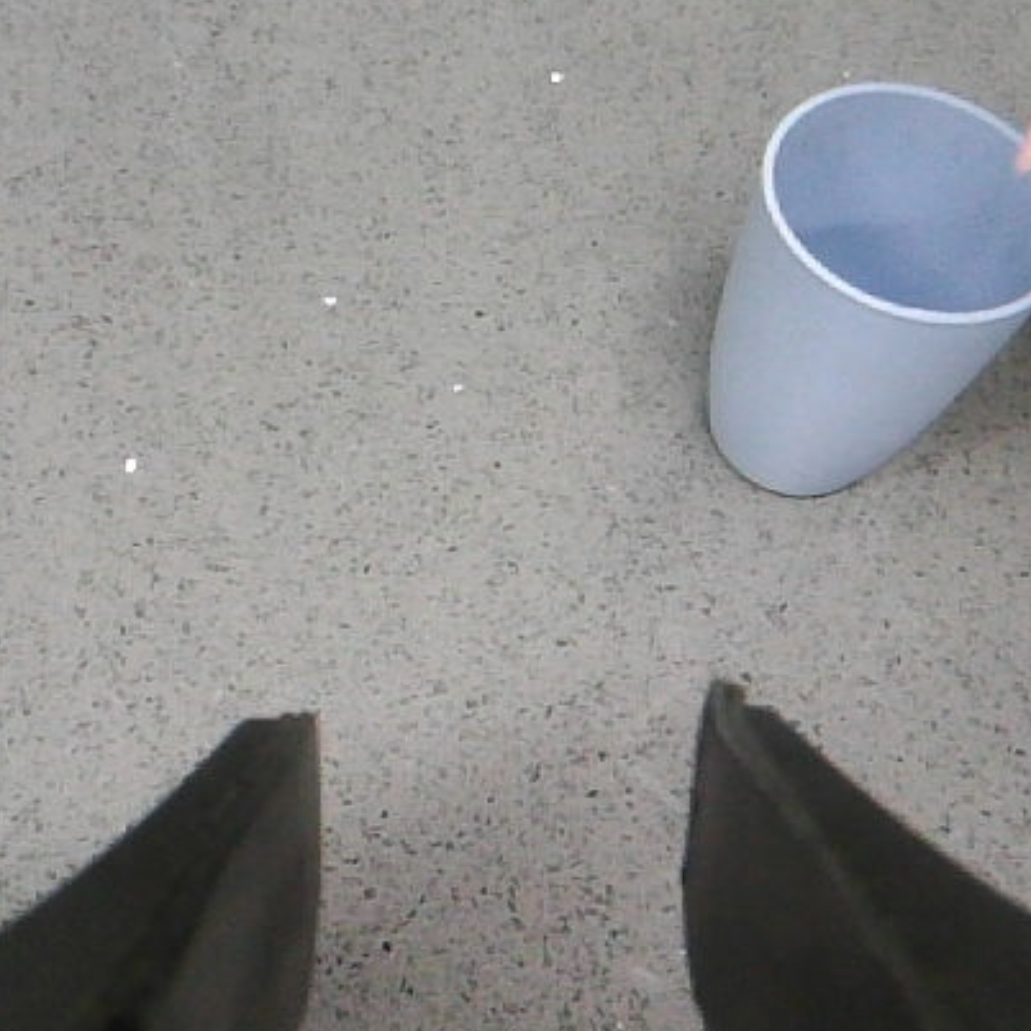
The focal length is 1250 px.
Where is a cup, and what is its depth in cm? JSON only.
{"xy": [898, 250], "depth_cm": 36.7}
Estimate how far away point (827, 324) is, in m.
0.303
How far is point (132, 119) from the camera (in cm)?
44.1
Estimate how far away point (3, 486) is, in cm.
36.3
